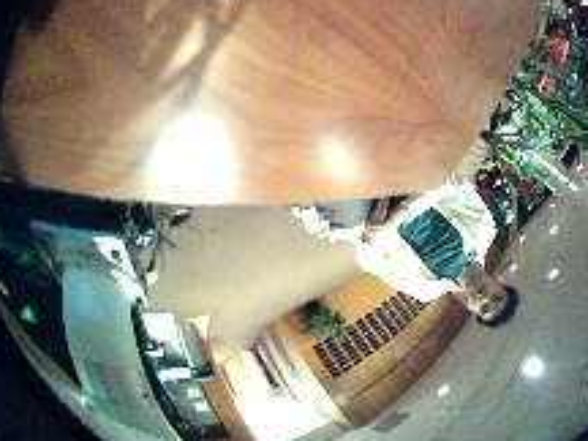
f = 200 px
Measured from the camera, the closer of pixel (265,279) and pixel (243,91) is pixel (243,91).
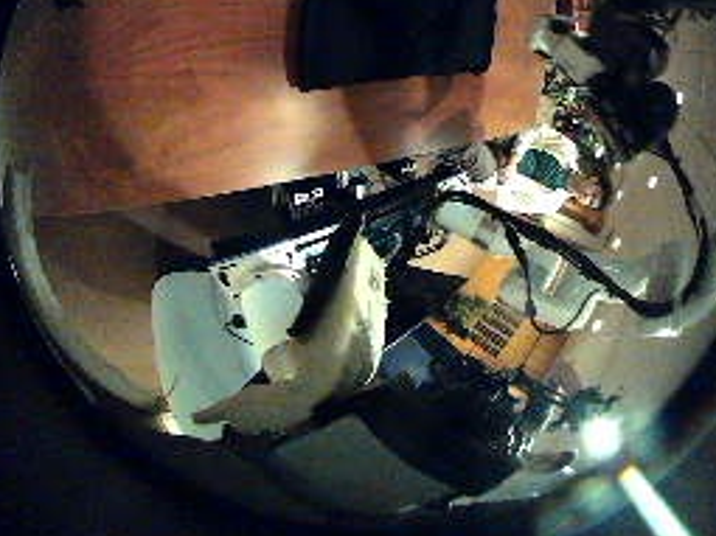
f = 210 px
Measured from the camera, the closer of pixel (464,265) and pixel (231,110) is pixel (231,110).
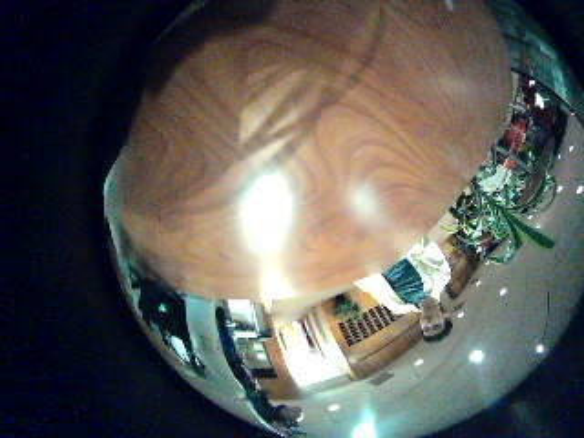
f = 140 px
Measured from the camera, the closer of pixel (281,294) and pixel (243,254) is pixel (243,254).
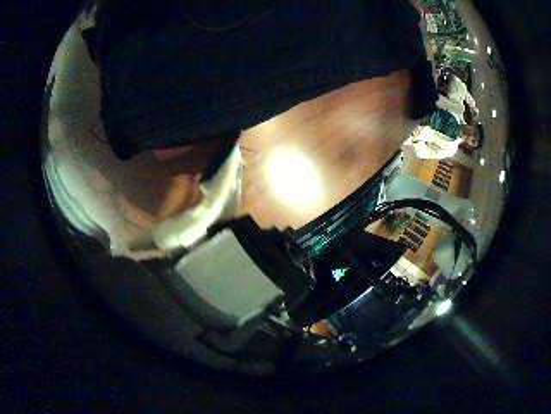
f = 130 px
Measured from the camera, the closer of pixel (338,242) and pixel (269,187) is pixel (269,187).
